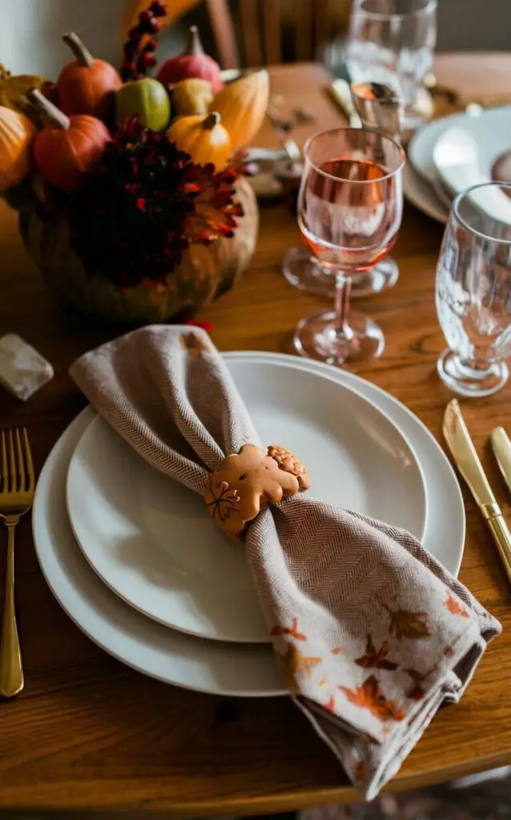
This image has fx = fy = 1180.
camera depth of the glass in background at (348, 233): 90.2 cm
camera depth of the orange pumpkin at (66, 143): 83.9 cm
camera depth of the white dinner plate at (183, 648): 70.9 cm
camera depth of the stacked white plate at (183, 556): 75.6 cm
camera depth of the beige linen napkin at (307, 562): 72.7 cm
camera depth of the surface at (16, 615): 74.7 cm
